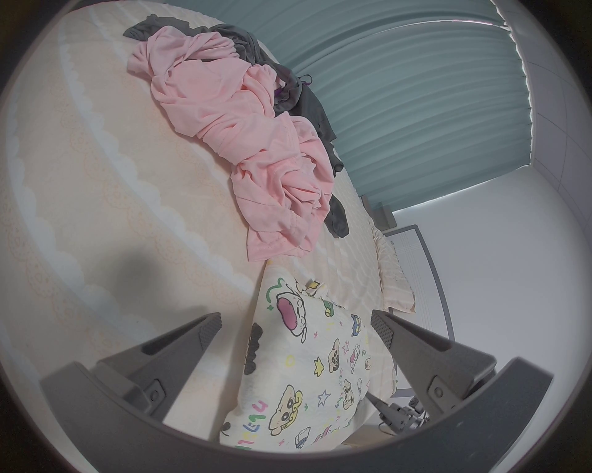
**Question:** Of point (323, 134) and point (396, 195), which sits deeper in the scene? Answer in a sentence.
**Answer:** In this photo, of point (323, 134) and point (396, 195), the more distant one is point (396, 195).

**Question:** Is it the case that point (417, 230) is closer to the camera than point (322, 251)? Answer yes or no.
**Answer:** No.

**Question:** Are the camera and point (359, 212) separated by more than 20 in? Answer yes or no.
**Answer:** Yes.

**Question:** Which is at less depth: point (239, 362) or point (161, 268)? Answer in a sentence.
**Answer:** In this photo, of point (239, 362) and point (161, 268), the one closer to the camera is point (161, 268).

